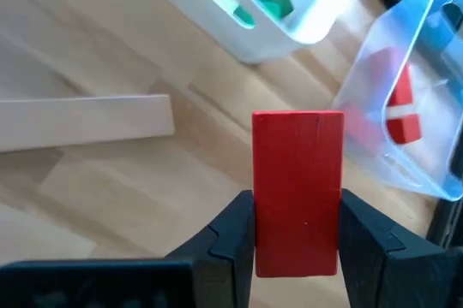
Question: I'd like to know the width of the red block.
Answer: ~3.0 cm

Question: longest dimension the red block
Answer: ~5.8 cm

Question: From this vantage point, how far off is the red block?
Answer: ~9.3 cm

